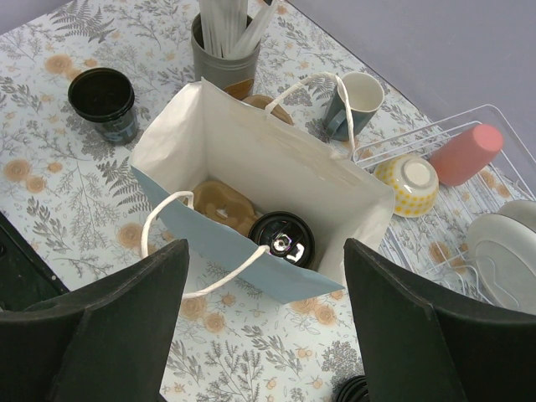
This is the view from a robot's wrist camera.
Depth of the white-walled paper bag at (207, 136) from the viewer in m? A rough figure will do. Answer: about 0.40m
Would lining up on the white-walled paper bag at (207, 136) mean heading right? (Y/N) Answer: N
